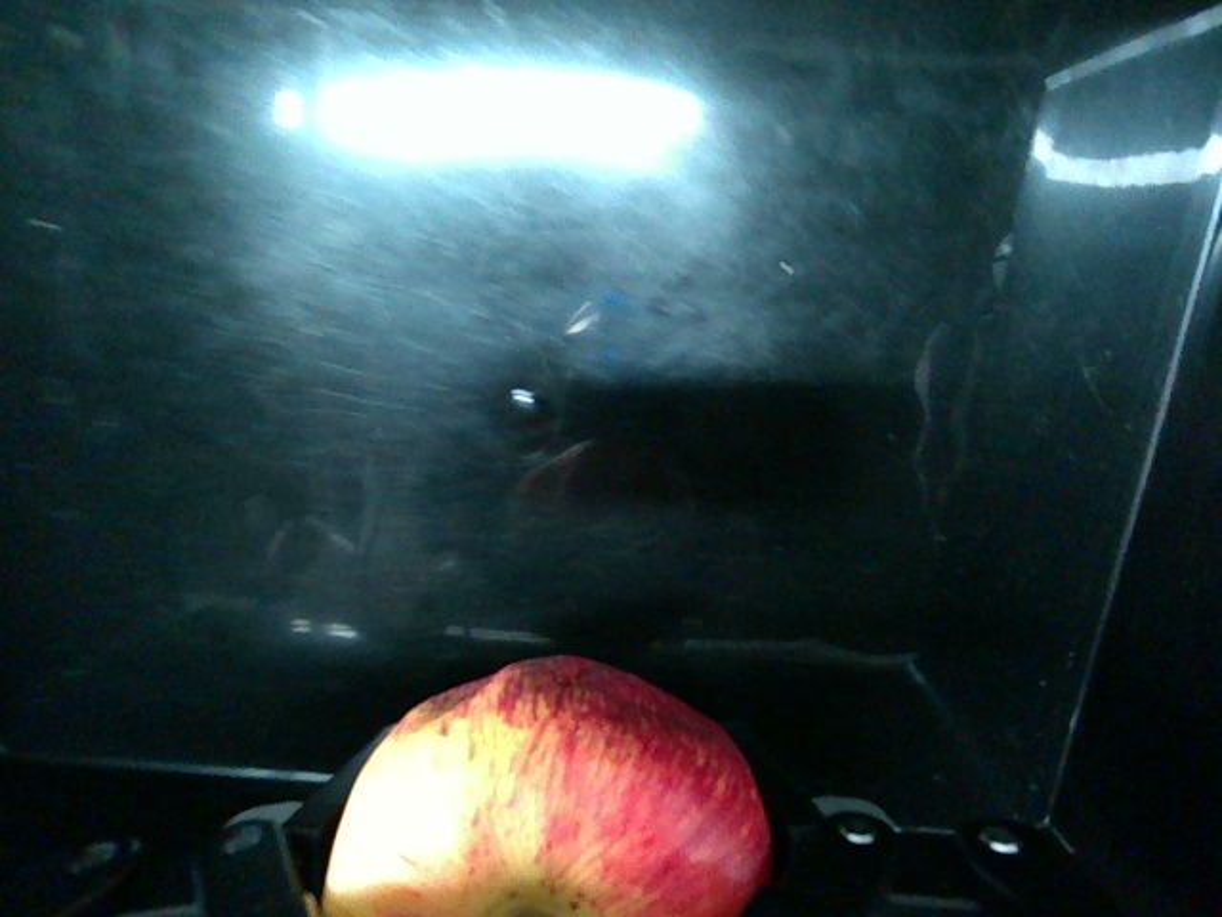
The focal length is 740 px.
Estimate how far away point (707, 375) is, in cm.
17.3
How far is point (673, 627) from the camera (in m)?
0.189
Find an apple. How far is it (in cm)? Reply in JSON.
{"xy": [554, 788], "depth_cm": 10.6}
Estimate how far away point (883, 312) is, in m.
0.169
